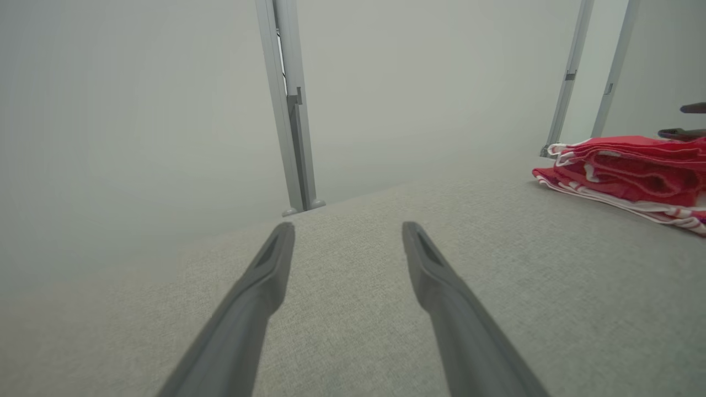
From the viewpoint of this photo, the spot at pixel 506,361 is 5.4 cm away.
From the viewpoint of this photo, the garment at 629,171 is 27.8 cm away.
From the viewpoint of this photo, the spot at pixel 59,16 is 34.8 cm away.
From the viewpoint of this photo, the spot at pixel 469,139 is 82.8 cm away.
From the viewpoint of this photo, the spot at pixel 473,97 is 76.5 cm away.
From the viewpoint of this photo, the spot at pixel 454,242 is 25.0 cm away.
